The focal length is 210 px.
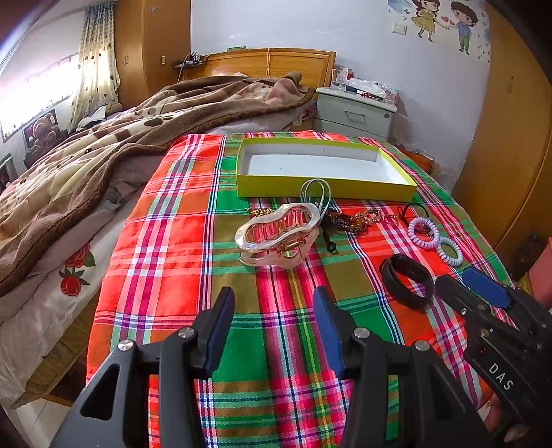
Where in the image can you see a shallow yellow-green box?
(325,187)

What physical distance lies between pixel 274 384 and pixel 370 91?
1.255 meters

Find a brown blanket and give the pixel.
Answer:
(86, 161)

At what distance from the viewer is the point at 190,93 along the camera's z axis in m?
1.044

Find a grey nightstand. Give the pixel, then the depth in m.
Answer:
[354, 114], 0.837 m

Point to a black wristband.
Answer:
(407, 284)

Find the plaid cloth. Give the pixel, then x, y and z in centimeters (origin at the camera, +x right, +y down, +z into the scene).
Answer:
(165, 261), at (-11.0, 2.5, 19.7)

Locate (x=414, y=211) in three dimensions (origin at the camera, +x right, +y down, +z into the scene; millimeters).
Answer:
(225, -41, 280)

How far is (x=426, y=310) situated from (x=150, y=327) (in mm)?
259

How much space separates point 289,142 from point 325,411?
1.306 feet

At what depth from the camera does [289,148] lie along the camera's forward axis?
1.233 ft

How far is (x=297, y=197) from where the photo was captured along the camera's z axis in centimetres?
28.4

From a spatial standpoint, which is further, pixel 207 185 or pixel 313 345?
pixel 207 185

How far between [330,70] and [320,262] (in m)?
1.380

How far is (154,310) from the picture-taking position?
0.517 feet

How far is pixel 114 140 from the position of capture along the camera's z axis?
1.978 feet

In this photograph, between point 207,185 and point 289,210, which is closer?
point 289,210

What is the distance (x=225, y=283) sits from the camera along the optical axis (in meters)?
0.187

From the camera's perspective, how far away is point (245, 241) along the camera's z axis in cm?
18.5

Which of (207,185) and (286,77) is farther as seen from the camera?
(286,77)

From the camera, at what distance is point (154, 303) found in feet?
0.533

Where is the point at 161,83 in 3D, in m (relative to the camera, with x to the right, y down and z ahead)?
(-1.025, -1.410, 1.367)
